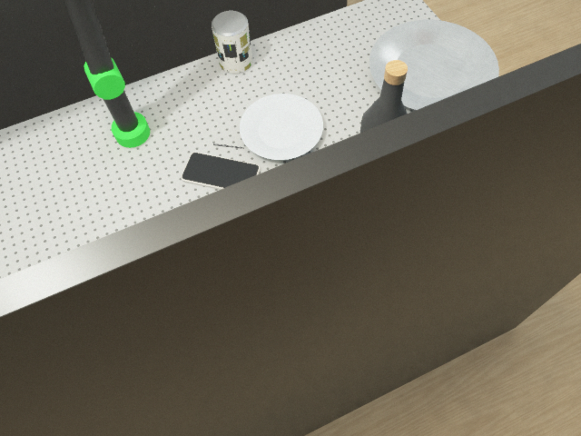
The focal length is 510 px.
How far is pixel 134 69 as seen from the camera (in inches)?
57.14

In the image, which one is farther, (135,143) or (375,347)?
(135,143)

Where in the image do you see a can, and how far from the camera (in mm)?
(232,41), 1024 mm

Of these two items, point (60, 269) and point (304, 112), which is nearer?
point (60, 269)

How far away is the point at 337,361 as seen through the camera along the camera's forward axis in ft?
2.300

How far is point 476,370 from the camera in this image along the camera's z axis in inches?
54.18

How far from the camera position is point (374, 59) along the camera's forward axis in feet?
3.559

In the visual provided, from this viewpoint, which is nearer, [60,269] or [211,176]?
[60,269]

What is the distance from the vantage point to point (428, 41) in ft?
3.684

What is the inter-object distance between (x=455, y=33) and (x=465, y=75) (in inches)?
4.54

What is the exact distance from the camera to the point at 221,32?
1.012 m

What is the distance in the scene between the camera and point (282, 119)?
1035 mm

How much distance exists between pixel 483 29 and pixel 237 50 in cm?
134.3

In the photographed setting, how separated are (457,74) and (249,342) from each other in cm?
84.3

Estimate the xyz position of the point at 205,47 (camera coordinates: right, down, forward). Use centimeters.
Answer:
(-25.0, -50.1, 149.8)

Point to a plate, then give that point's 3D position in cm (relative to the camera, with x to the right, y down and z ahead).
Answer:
[280, 126], at (-1.9, -18.4, 102.7)

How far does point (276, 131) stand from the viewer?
1.021 m

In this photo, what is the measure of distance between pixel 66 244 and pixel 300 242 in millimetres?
720

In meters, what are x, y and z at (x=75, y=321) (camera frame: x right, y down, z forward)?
(-0.120, 0.057, 0.284)

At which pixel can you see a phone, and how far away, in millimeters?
(216,171), 975 millimeters
